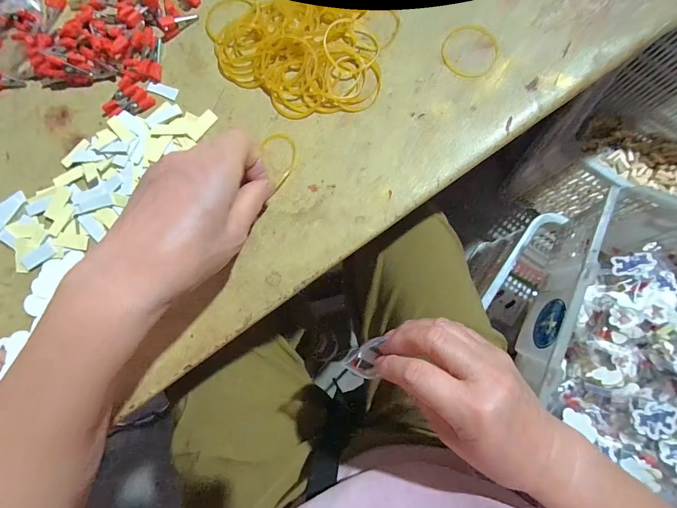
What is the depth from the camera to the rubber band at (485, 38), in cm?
28.2
